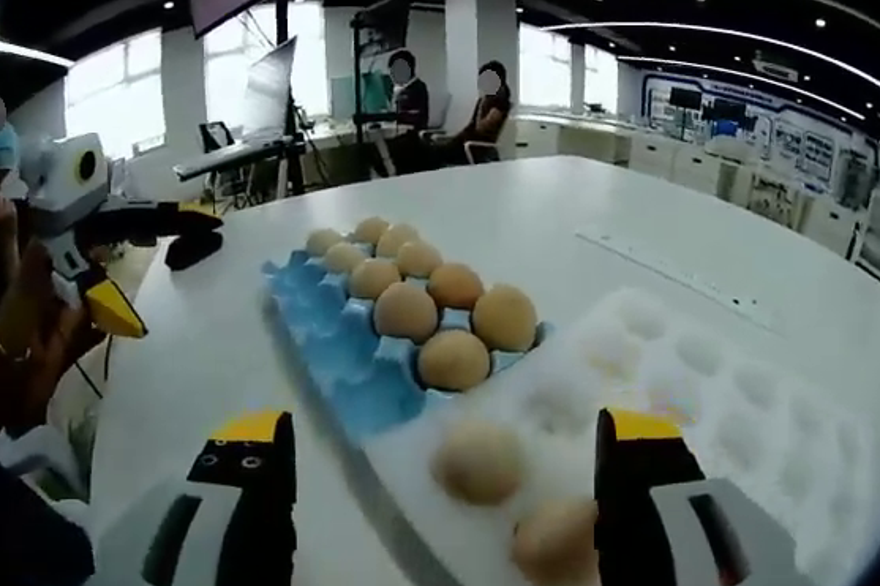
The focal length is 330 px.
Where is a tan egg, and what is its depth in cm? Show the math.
Location: (405, 313)
Endpoints: (376, 305), (438, 318)
Span in pixels = √((438 - 376)² + (318 - 305)²) = 63 px
Real span ≈ 4.0 cm
Distance = focal length × real span / span in pixels = 330 × 4.0 / 63 = 21.0 cm
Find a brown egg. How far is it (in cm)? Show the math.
Location: (455, 364)
Endpoints: (417, 360), (490, 360)
Span in pixels = 490 - 417 = 73 px
Real span ≈ 4.0 cm
Distance = focal length × real span / span in pixels = 330 × 4.0 / 73 = 18.1 cm
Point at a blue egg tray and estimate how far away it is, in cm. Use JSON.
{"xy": [361, 368], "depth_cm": 18.8}
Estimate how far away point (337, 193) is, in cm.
64.3
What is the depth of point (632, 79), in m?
5.778
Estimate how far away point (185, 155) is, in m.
3.341
